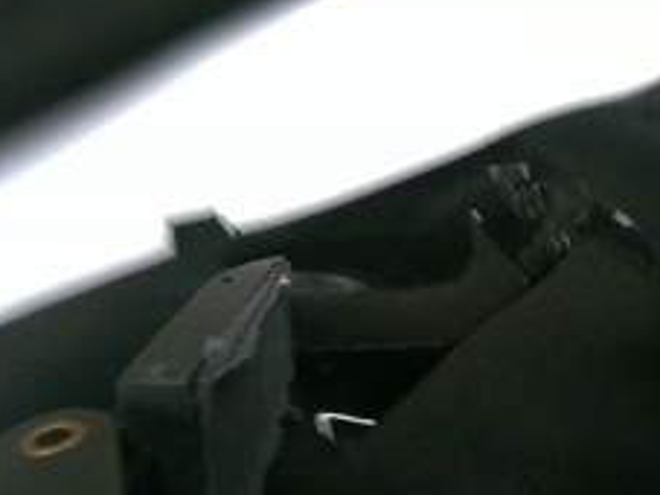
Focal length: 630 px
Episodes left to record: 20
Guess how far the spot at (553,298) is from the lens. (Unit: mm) 95 mm
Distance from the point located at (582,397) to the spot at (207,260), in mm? 68 mm
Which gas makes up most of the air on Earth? Nitrogen
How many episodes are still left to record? There are 20 episodes left to record.
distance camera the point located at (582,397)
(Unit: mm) 88 mm
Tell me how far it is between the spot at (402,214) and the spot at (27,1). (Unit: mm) 111 mm
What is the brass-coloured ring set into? A dark rounded part
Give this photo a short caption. Dark parts against a bright white background
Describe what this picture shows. It is a dim, blurry close-up of dark parts and dark surfaces, with a bright white area behind them and a brass-coloured ring at the lower left.
